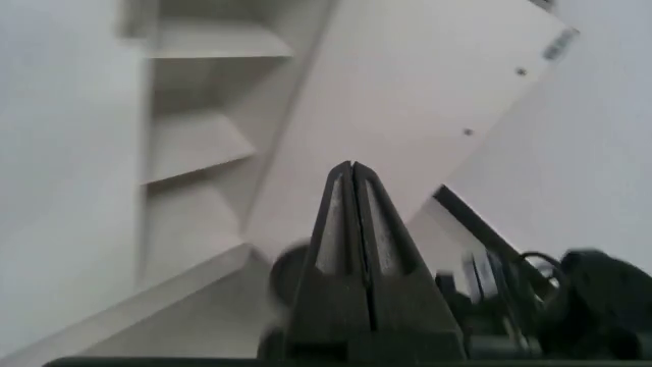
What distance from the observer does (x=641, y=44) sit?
69.2 cm

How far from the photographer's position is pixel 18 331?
0.242 m

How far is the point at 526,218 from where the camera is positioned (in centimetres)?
97.2
